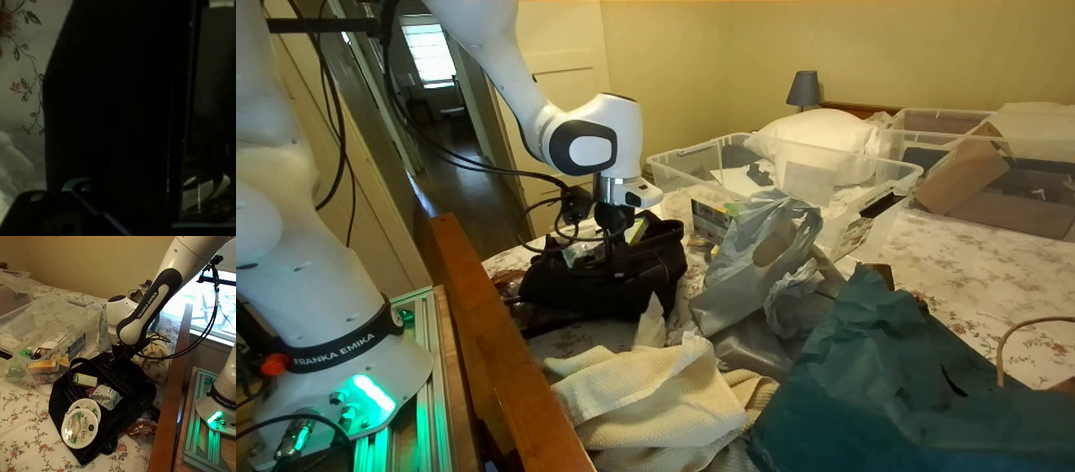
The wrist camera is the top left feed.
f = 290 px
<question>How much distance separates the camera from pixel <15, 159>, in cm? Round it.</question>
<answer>24 cm</answer>
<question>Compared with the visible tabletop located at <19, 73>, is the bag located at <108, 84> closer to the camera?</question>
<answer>yes</answer>
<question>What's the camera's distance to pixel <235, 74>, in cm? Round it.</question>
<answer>16 cm</answer>
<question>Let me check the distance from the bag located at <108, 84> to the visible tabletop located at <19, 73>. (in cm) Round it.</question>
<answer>15 cm</answer>
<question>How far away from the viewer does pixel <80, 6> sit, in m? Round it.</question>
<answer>0.13 m</answer>
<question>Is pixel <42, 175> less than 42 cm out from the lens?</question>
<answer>yes</answer>
